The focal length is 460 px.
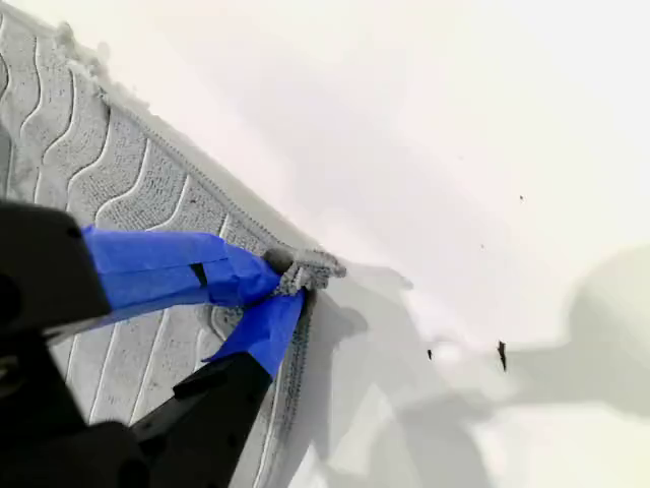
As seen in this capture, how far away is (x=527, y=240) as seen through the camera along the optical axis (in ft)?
0.44

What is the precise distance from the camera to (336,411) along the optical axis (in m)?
0.17

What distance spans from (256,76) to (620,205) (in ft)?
0.41

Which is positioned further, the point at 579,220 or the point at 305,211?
the point at 305,211

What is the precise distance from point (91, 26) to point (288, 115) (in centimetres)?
11.8

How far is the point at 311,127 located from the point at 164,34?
3.26 inches

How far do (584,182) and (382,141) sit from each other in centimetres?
6.0

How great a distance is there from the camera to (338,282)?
165 mm

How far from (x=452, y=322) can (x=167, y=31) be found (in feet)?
0.53

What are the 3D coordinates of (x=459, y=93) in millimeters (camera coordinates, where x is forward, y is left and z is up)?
(136, -39, 44)

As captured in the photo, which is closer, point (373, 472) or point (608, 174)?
point (608, 174)

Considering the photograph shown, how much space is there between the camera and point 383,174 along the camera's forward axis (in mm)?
151

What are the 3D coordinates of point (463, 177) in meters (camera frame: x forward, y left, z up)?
(0.139, -0.041, 0.020)

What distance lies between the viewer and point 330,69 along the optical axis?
155mm

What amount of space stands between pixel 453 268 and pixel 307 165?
6.3 cm

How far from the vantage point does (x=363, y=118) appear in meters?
0.15

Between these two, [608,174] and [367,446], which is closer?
[608,174]

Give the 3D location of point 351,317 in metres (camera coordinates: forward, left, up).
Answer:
(0.166, -0.008, -0.027)

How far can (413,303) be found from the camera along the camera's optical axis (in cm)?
15.4

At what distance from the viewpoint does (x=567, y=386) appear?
0.447 ft

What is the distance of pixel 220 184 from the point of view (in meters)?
0.18
